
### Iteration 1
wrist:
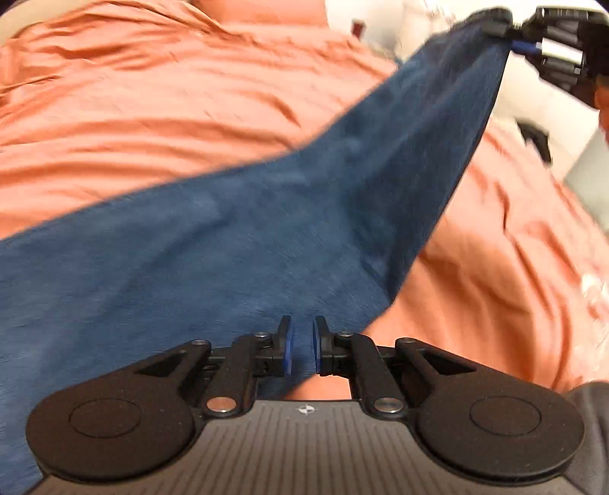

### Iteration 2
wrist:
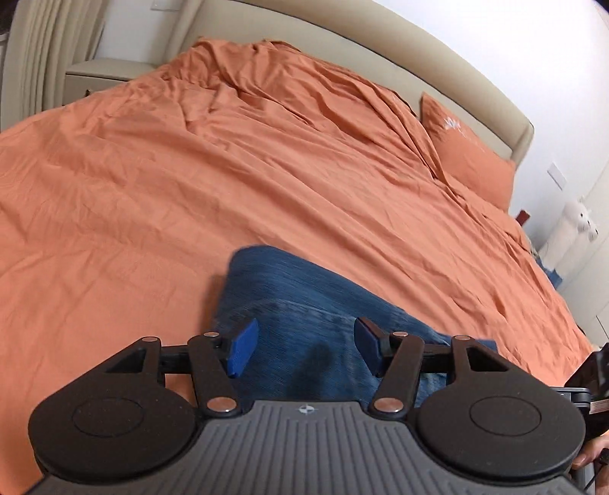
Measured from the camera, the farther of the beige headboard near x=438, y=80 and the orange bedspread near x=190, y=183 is the beige headboard.
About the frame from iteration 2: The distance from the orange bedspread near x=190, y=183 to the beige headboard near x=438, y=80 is 129.1 cm.
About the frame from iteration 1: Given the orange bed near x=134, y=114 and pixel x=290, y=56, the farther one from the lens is pixel x=290, y=56.
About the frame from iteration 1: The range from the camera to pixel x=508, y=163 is 49.3 cm.
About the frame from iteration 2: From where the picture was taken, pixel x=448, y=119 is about 102.8 cm away.
